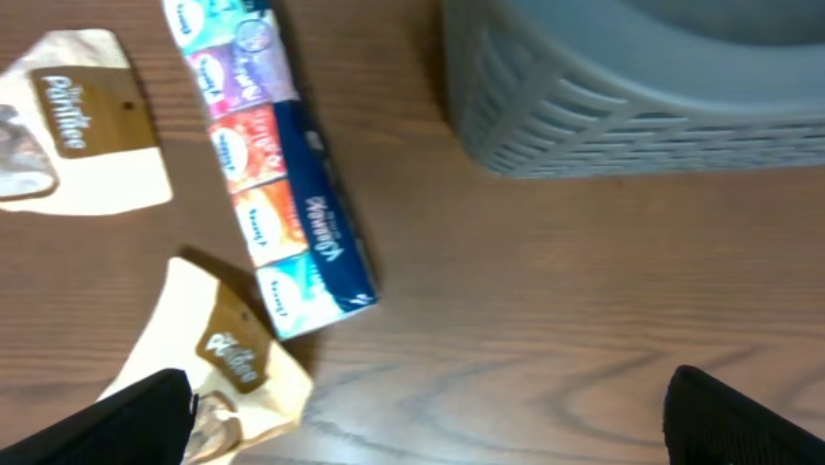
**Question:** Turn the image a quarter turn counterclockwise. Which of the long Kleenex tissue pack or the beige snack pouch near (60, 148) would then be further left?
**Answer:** the beige snack pouch

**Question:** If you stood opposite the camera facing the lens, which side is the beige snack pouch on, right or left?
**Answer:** right

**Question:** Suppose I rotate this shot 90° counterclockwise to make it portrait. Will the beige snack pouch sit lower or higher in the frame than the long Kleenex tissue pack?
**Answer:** lower

